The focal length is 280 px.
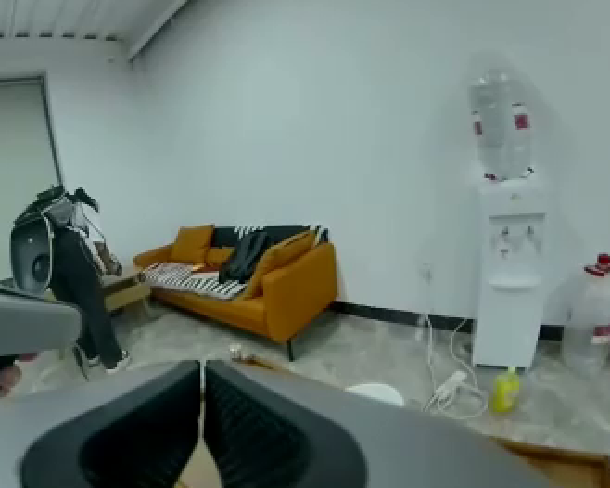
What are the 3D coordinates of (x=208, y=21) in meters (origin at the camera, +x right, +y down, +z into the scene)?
(-0.665, -1.881, 1.855)

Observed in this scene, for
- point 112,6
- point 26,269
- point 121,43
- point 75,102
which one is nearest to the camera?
point 26,269

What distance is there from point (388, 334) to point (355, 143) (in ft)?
3.795

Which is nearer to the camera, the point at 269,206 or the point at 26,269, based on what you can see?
the point at 26,269

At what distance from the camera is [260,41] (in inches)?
67.92

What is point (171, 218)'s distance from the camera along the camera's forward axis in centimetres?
289.0

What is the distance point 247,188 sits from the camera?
2214mm

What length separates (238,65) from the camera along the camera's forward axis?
6.163 ft

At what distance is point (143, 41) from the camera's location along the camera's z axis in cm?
214.1

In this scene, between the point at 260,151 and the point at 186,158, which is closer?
the point at 260,151

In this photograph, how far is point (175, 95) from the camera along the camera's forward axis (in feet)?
7.542

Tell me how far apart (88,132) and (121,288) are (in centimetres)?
169.1

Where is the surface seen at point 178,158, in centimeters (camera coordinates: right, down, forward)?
(-123.1, -87.8, 253.6)

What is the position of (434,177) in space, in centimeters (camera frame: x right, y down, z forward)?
(69.9, -33.7, 151.2)

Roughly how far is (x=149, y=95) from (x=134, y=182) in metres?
1.029

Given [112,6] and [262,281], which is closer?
[262,281]

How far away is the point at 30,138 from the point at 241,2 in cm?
236.6

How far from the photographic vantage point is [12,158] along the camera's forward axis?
1.574m

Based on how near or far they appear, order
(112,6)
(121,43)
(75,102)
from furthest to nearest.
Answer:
(121,43)
(75,102)
(112,6)

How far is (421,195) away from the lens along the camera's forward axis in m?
1.577

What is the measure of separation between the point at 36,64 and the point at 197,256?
253.1 centimetres

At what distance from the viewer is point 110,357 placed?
4.650 ft

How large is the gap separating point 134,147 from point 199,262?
1.530m
